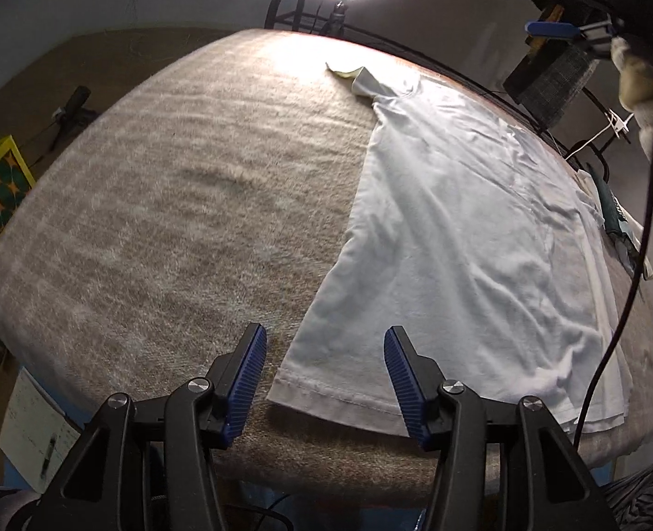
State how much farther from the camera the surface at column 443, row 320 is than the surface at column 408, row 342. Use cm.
approximately 6.5 cm
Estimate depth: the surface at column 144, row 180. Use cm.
approximately 18.1 cm
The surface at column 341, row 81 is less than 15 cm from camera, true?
no
